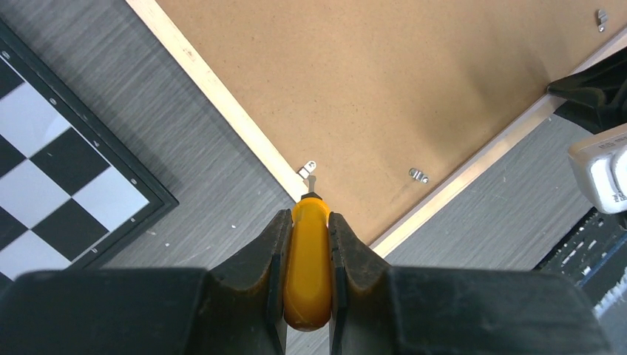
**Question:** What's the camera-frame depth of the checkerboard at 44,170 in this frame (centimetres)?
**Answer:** 21.6 cm

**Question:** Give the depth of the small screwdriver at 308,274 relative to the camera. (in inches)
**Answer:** 4.0 in

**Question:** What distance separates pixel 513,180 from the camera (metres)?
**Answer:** 0.335 m

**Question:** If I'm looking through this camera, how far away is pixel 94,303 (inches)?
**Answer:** 1.2 in

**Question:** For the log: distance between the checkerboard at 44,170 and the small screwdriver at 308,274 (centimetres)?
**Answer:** 21.8 cm

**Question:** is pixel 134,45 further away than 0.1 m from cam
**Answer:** yes

